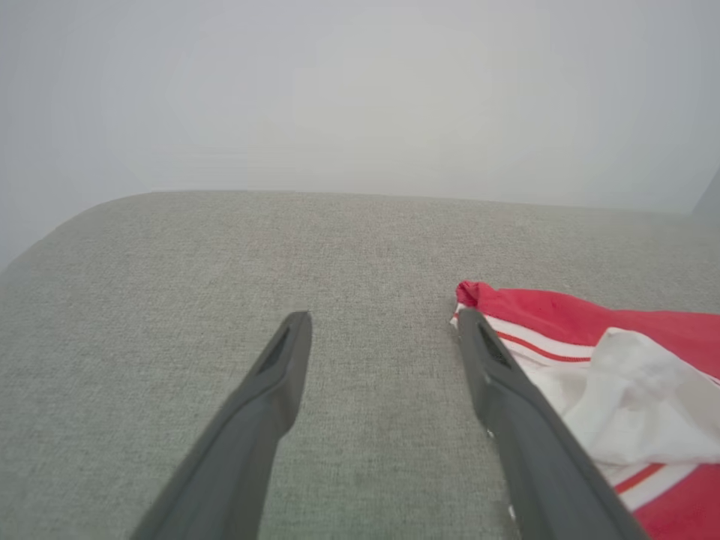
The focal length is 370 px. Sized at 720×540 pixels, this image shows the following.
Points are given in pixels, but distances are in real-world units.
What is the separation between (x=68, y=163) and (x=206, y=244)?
472mm

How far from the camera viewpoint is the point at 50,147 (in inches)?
23.31

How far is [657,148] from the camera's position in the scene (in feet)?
1.75

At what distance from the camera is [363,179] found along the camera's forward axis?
23.39 inches

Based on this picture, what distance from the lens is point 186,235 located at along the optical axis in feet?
1.09

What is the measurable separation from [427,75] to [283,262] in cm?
37.1

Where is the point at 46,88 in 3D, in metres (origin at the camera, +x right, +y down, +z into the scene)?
(-0.452, -0.262, 0.537)

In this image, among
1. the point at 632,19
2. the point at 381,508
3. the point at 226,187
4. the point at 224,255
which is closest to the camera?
the point at 381,508

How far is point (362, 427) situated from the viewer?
17.9 cm

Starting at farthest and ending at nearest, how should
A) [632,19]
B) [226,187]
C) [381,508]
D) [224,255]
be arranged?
[226,187]
[632,19]
[224,255]
[381,508]

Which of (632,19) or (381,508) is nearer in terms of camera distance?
(381,508)

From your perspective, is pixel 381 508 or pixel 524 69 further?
pixel 524 69

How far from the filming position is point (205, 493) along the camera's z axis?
58mm

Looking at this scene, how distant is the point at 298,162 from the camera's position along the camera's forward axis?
0.58 m

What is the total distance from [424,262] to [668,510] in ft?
0.64

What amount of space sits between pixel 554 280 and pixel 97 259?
1.186 feet

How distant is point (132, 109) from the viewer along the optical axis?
55.1cm

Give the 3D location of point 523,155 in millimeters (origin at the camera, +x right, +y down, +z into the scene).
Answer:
(259, -182, 556)

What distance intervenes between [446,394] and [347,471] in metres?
0.06

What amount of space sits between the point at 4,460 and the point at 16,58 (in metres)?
0.60

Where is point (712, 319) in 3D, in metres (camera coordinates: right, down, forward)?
(0.212, 0.031, 0.200)

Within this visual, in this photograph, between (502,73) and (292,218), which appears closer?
(292,218)

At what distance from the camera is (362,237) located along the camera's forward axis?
31.6 cm
